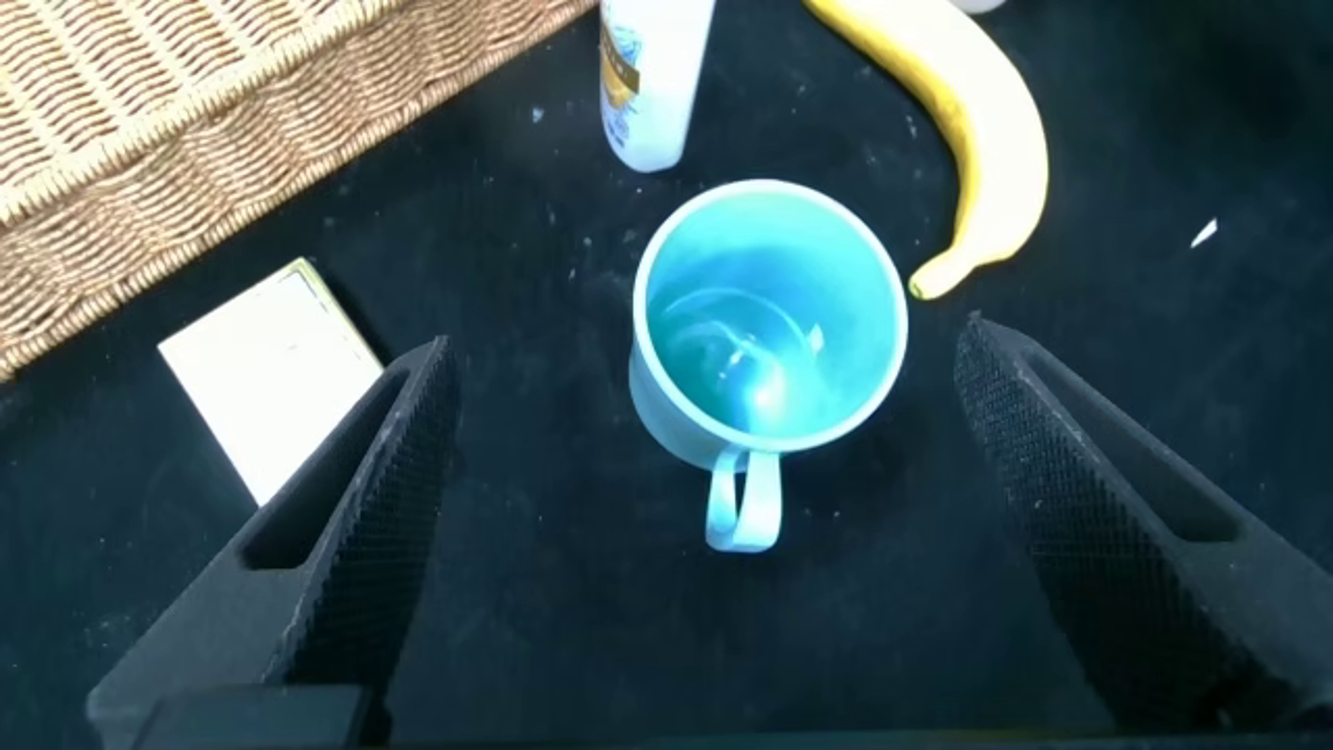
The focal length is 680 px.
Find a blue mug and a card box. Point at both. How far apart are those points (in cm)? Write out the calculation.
Blue mug: at (769, 348), depth ≈ 26.4 cm
Card box: at (265, 386), depth ≈ 24.8 cm
Gap across the image ≈ 19.0 cm
Depth gap = 26.4 − 24.8 = 1.6 cm
Straight-line distance = √(gap across the image² + depth gap²) = √(19.0² + 1.6²) = 19.1 cm
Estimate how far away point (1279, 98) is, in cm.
33.7
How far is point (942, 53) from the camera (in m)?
0.291
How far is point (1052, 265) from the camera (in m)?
0.303
